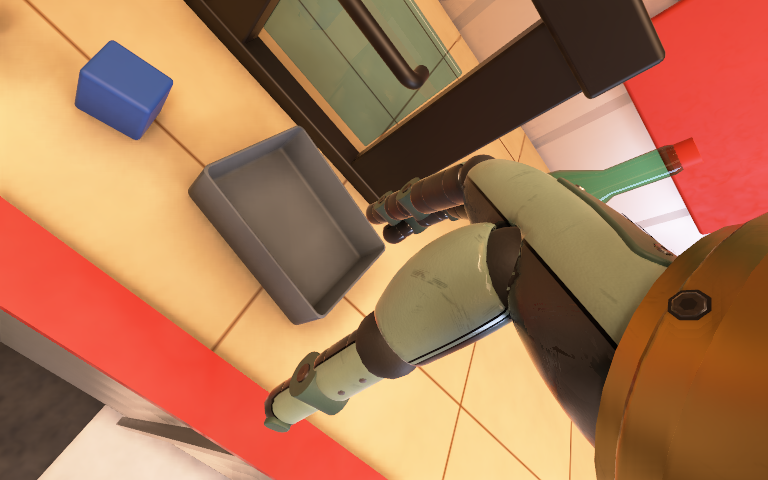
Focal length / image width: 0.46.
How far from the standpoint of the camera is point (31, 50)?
289mm

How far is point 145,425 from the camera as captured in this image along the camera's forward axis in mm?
721

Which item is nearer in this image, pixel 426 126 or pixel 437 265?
pixel 437 265

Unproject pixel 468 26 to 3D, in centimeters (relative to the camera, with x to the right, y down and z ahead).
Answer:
(21.8, -55.0, 93.0)

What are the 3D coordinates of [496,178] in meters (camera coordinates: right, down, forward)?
(0.030, -0.016, 0.096)

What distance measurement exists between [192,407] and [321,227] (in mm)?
222

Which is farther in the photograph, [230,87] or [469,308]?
[230,87]

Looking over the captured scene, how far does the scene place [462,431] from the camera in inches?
19.32

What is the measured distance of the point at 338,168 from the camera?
479 millimetres

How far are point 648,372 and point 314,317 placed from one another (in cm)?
31.8

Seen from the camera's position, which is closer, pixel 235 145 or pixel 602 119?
pixel 235 145

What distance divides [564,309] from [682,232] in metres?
1.340

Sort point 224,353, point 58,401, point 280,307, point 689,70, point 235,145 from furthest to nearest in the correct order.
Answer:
point 58,401 > point 689,70 > point 235,145 > point 280,307 > point 224,353

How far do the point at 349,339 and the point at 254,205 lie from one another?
0.312 meters

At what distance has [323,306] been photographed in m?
0.365

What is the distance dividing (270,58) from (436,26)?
0.561 m

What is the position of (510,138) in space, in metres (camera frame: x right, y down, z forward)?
(0.332, -0.266, 0.947)

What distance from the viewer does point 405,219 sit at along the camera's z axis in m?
0.181

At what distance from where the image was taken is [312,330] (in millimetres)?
383

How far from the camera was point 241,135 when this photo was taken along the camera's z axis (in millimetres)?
397

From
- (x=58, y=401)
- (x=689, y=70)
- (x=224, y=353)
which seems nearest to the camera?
(x=224, y=353)

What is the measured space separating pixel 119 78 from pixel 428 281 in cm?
32.2

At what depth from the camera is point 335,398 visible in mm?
103
